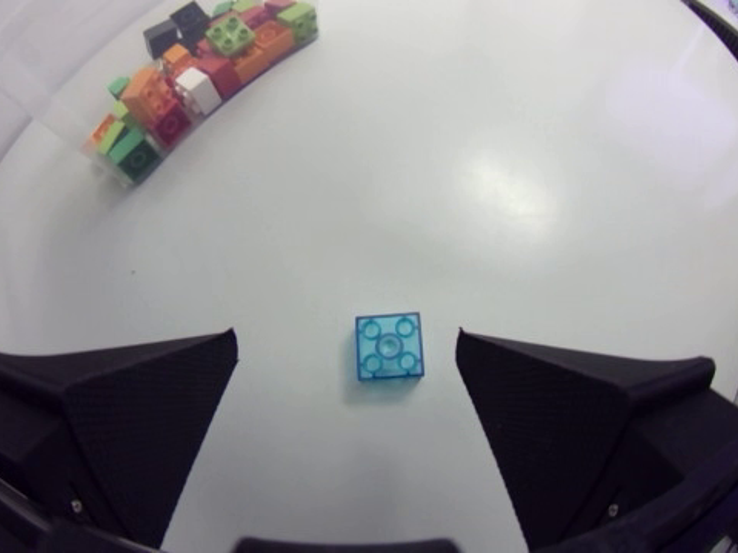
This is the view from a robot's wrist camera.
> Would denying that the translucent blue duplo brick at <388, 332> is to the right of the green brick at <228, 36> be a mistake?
yes
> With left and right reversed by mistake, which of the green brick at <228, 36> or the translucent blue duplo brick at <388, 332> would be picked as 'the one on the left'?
the translucent blue duplo brick
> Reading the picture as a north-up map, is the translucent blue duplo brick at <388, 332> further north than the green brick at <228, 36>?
no
